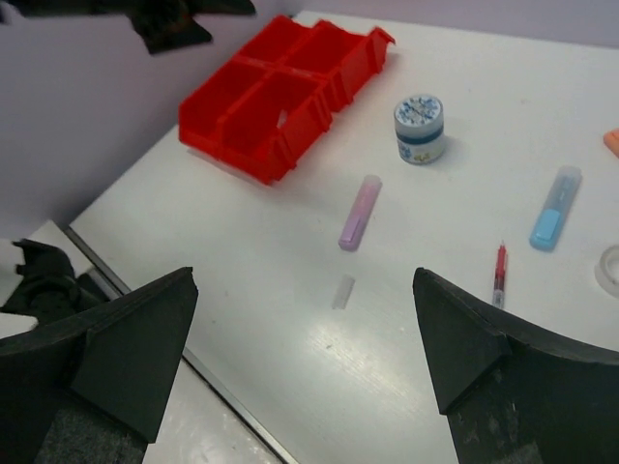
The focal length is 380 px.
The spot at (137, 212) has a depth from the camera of 0.66 metres.
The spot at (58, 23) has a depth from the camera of 0.60 metres.
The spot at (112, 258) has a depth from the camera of 0.61 metres.
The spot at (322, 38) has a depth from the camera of 0.68 metres.
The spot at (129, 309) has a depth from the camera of 0.10 metres.
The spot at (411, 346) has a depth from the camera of 0.40 metres.
